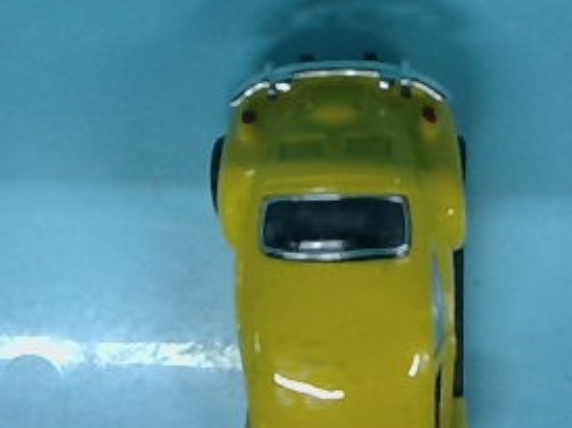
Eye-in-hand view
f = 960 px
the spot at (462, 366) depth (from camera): 212 millimetres
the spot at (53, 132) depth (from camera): 201 millimetres
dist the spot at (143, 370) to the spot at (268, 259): 67 millimetres
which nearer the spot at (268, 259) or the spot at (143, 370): The spot at (268, 259)
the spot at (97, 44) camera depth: 191 millimetres
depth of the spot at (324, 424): 187 millimetres
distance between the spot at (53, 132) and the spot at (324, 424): 80 millimetres
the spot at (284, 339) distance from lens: 179 millimetres
